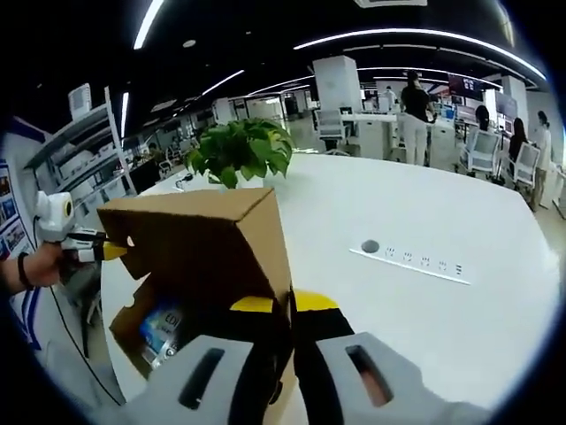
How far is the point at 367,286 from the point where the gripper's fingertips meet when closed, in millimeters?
222

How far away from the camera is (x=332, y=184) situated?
65.1cm

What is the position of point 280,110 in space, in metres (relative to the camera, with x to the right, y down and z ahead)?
(-0.101, -3.263, 5.526)

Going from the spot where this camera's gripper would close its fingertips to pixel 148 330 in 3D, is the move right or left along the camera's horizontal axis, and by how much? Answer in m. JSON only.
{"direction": "left", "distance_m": 0.261}

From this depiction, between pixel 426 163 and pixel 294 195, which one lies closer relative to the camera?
pixel 294 195

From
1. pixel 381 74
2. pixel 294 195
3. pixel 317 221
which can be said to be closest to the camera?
pixel 317 221

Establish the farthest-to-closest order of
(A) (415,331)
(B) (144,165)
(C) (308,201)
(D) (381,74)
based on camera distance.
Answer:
(D) (381,74) > (B) (144,165) > (C) (308,201) > (A) (415,331)

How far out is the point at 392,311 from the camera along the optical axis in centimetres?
22.9

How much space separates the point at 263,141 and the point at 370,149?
2.73 m

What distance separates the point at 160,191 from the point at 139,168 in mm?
1500

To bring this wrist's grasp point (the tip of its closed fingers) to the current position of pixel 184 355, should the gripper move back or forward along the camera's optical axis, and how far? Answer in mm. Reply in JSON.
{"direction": "back", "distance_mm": 83}

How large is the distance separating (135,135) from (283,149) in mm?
6258

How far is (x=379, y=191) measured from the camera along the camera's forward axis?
1.785 feet

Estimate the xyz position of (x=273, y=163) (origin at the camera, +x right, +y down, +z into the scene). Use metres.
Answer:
(-0.031, -0.140, 0.554)

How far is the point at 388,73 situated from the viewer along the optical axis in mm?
3886

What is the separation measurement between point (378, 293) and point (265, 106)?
20.996 feet

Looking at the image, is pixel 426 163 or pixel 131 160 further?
pixel 131 160

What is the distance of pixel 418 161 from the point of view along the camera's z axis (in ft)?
6.53

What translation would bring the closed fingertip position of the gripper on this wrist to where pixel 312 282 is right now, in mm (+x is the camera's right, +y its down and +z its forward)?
(42, 78, 195)

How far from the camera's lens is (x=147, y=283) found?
26.2cm

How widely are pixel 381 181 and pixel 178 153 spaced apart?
6.32 metres

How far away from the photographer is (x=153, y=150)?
184.68 inches

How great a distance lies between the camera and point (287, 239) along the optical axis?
44.3 centimetres

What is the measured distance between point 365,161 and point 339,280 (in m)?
0.66

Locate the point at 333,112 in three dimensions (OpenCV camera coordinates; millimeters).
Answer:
(855, -1668, 2803)

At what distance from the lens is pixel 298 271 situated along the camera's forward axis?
351 mm
